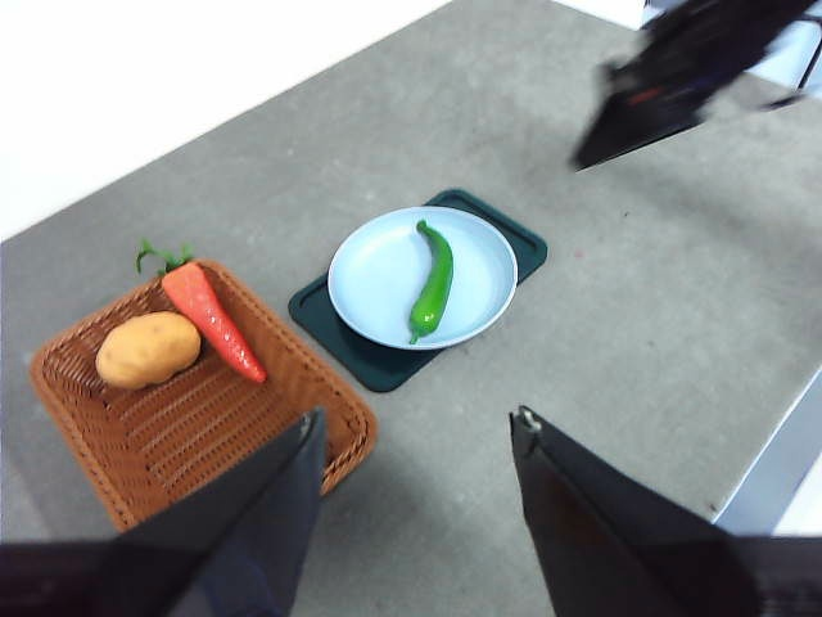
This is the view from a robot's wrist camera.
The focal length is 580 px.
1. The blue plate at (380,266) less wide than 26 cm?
yes
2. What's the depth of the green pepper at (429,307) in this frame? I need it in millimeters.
598
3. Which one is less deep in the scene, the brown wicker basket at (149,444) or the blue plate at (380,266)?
brown wicker basket
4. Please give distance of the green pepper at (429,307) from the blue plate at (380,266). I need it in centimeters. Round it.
10
